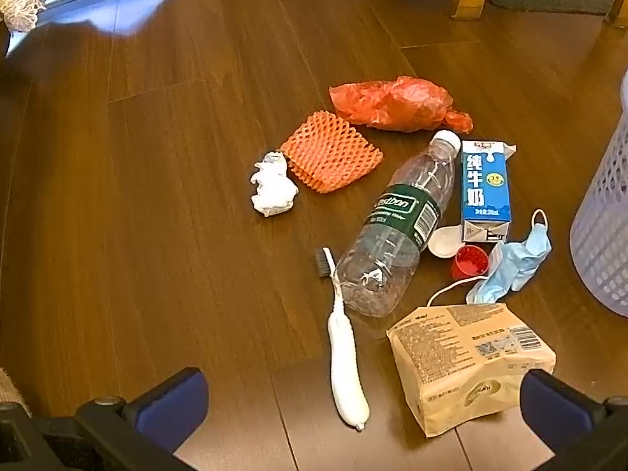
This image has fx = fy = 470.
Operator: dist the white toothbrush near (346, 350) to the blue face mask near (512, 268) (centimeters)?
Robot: Roughly 17.4 cm
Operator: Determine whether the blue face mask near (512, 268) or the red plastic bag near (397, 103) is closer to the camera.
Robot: The blue face mask
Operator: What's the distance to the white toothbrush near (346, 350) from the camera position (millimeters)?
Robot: Roughly 412 mm
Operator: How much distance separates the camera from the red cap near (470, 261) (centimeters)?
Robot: Roughly 47.6 cm
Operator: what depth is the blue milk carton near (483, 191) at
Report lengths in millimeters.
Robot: Roughly 471 mm
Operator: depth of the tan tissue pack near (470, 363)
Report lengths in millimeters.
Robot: Roughly 342 mm
